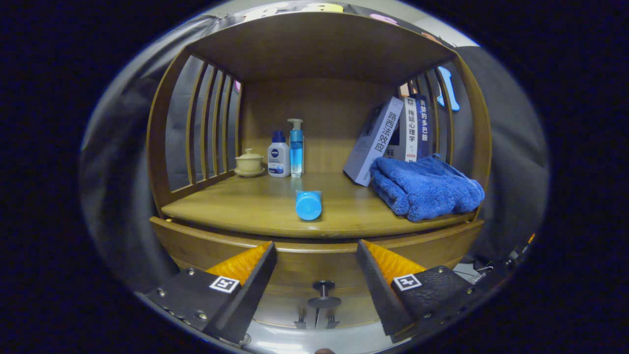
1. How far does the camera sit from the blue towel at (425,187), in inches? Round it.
Approximately 7 in.
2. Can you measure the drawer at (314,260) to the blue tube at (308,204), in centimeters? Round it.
Approximately 7 cm.
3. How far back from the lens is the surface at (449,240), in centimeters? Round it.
Approximately 14 cm.
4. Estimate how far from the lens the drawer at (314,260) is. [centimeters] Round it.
Approximately 14 cm.
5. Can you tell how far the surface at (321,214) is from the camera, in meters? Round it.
Approximately 0.21 m.
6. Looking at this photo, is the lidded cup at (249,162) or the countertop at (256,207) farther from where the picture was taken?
The lidded cup.
